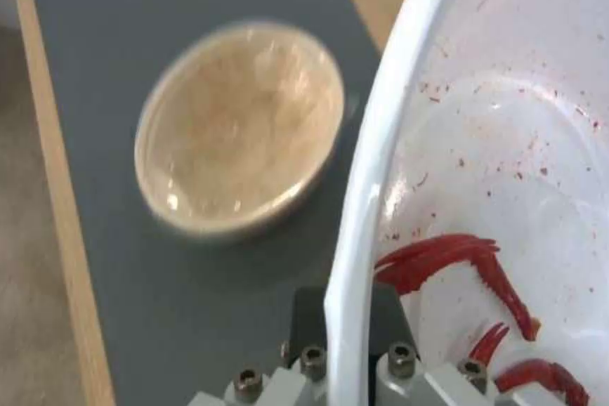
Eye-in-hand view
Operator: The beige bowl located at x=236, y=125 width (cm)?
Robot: About 15.6 centimetres.
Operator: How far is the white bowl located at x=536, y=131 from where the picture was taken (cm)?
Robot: About 16.4 centimetres.
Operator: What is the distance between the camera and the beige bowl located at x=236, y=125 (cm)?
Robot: About 36.1 centimetres.
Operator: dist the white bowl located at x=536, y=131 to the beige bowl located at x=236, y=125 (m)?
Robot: About 0.279 metres.
